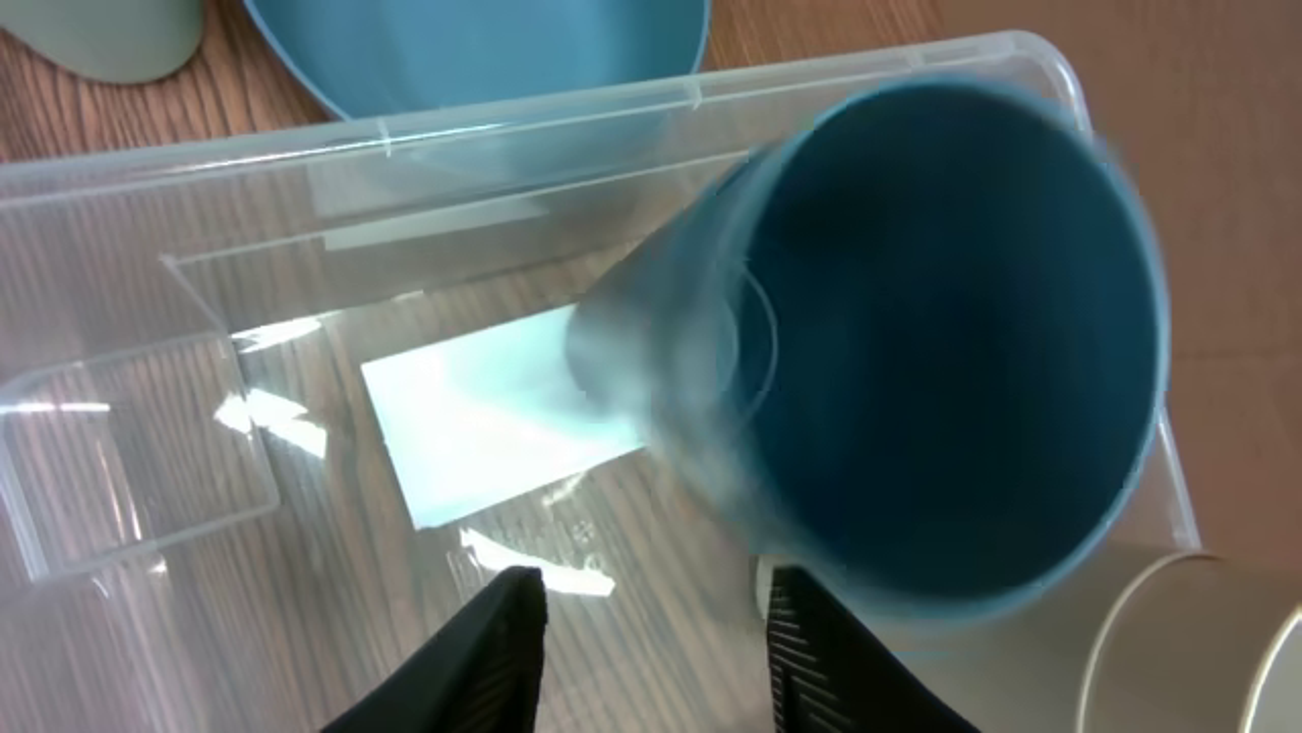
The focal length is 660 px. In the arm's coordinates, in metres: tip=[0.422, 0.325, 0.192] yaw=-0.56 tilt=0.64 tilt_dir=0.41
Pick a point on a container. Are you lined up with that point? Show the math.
Container: pixel (123, 184)
Going straight down, the gripper lands at: (467, 483)
Gap right in the image ≈ -0.084 m
Gap up in the image ≈ 0.072 m
Image right, in the arm's axes = (cos(yaw), sin(yaw)) = (cos(-0.56), sin(-0.56)) = (0.847, -0.531)
Image up, in the arm's axes = (-sin(yaw), cos(yaw)) = (0.531, 0.847)
Move = gap right · image right + gap up · image up = -0.084 · (0.847, -0.531) + 0.072 · (0.531, 0.847) = (-0.033, 0.106) m
Goal = tip + move = (0.422, 0.325) + (-0.033, 0.106) = (0.389, 0.431) m
Distance to move = √((-0.033)² + 0.106²) = 0.111 m
Lined up (within 0.02 m)? 0.111 ≥ 0.02, so no
